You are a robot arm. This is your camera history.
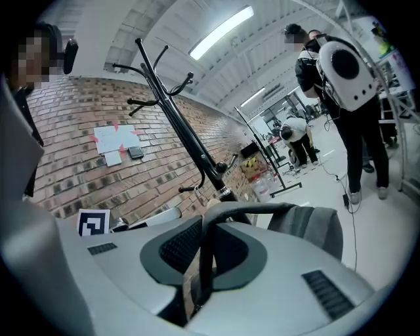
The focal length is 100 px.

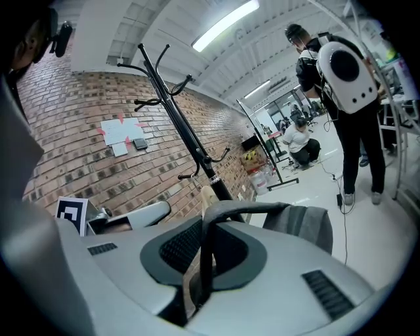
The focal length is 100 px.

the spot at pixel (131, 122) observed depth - 0.6 m
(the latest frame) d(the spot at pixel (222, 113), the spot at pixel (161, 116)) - 1.8 m
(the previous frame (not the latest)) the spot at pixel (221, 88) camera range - 2.4 m
